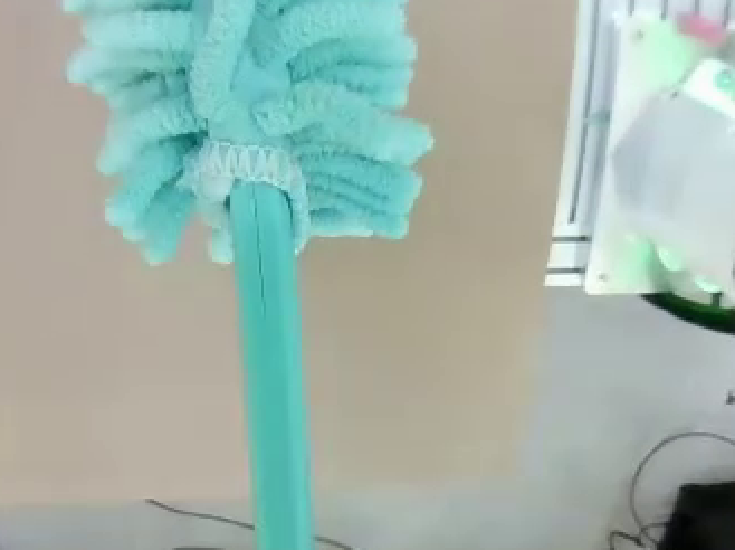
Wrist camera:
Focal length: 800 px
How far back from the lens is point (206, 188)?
About 12.7 cm.
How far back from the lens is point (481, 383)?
About 55.6 cm.
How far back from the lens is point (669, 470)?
About 189.7 cm.
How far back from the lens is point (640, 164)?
About 60.6 cm.
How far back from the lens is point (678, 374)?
About 175.1 cm.
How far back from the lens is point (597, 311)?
About 163.3 cm.
